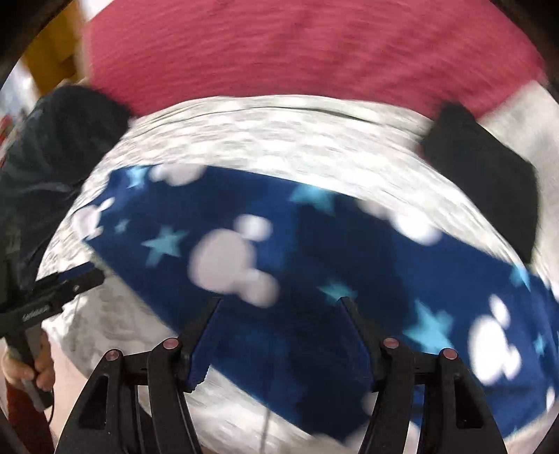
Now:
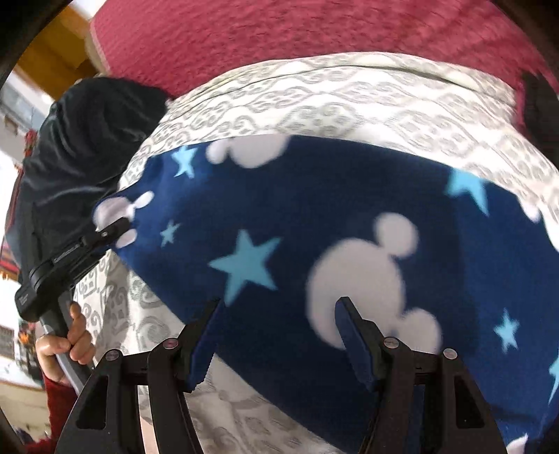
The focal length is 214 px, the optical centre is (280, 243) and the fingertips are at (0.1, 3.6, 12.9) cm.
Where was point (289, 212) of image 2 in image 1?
[196, 214]
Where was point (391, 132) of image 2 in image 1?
[282, 162]
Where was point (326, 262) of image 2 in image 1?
[204, 242]
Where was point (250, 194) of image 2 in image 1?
[176, 202]
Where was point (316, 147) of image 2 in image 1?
[219, 174]
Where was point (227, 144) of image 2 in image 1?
[163, 169]
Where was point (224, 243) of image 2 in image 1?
[152, 232]
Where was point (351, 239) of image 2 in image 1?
[220, 229]
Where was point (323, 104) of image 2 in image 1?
[241, 140]
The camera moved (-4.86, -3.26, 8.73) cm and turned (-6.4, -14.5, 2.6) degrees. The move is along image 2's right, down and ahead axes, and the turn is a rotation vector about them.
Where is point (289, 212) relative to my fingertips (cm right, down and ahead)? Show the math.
Match in image 1: (196, 214)
Lens distortion: too large to triangulate
Depth ≈ 15.9 cm
Right of the camera = (x - centre x) × depth / focal length = (289 - 280) × 15.9 / 214 = 0.7 cm
Down from the camera = (y - centre y) × depth / focal length = (212 - 243) × 15.9 / 214 = -2.3 cm
From the fingertips = (right, down, depth) - fingertips = (0.7, -2.3, 15.9) - (0.1, 3.6, 12.9) = (0.6, -5.9, 3.0) cm
If I closed now, would that point be between the fingertips? no
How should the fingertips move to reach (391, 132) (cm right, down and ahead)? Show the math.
Match in image 1: (282, 162)
Lens distortion: too large to triangulate
Depth ≈ 18.0 cm
Right of the camera ≈ 11.6 cm
Down from the camera ≈ -11.6 cm
From the fingertips = (right, down, depth) - fingertips = (11.6, -11.6, 18.0) - (0.1, 3.6, 12.9) = (11.5, -15.2, 5.1) cm
If I closed now, would that point be between the fingertips? no
